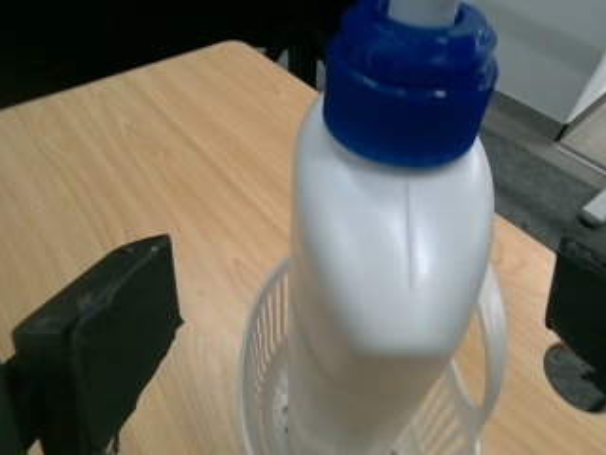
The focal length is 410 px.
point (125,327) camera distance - 0.07 metres
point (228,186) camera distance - 0.38 metres
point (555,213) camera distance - 1.17 metres
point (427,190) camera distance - 0.09 metres
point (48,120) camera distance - 0.44 metres
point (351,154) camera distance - 0.09 metres
